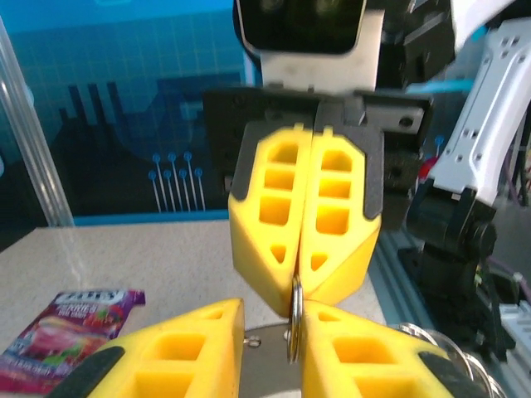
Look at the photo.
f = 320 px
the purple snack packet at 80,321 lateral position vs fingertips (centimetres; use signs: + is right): -23.9
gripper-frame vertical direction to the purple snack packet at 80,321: down
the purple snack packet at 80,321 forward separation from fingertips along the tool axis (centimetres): 21.7
